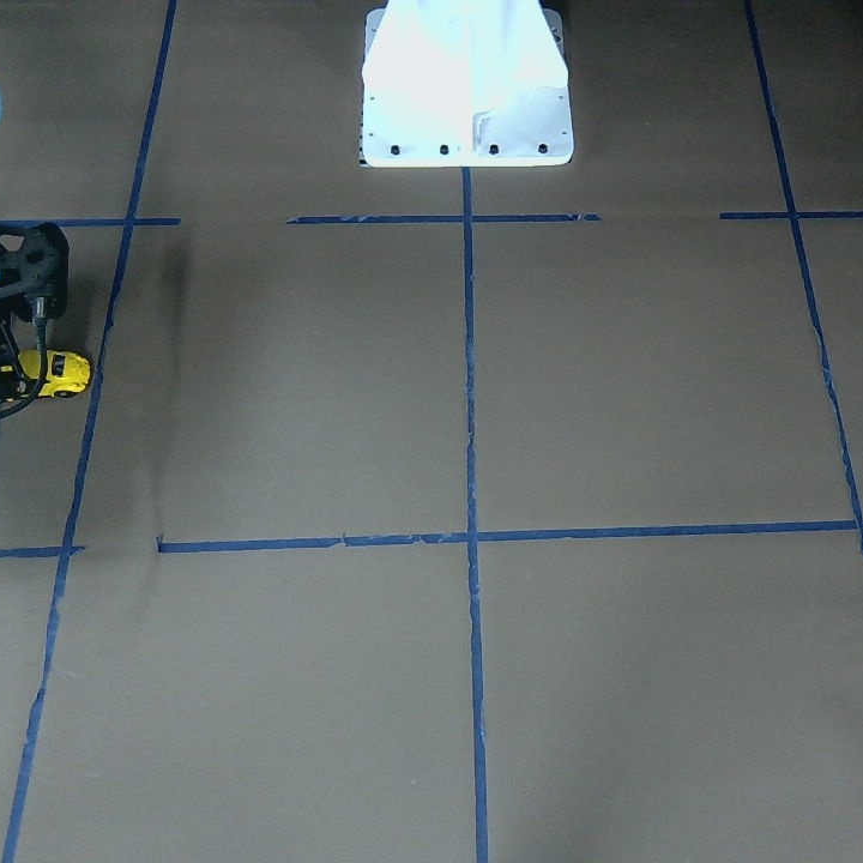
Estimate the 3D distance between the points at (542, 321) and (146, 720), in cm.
56.4
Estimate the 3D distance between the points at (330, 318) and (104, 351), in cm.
24.3
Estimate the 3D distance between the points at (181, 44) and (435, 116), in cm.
35.8
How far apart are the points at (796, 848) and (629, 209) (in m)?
0.711
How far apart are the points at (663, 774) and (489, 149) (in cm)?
73.3
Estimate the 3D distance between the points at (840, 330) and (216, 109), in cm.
81.8
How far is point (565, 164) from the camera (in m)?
1.030
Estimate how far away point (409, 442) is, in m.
0.875
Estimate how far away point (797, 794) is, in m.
0.749
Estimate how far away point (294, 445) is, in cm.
87.1
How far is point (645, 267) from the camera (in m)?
0.977
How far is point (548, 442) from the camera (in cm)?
88.4
